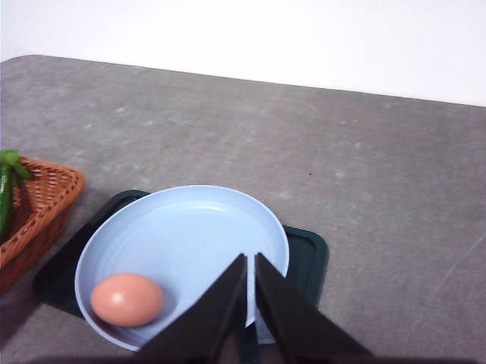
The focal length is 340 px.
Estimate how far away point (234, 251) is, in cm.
36.3
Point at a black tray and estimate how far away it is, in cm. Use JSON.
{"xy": [55, 280], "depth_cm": 34.2}
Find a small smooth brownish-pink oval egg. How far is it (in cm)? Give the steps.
Position in the image: (127, 299)
Opposite edges: (127, 273), (127, 326)
Apparent span = 326 - 273 = 53 px
Actual span ~ 4.2 cm
Depth = focal length * actual span / apparent span = 340 * 4.2 / 53 = 26.9 cm
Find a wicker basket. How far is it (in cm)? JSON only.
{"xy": [29, 227], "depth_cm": 32.0}
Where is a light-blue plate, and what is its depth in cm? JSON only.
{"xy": [178, 236], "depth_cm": 37.9}
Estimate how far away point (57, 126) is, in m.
0.60
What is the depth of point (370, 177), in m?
0.47
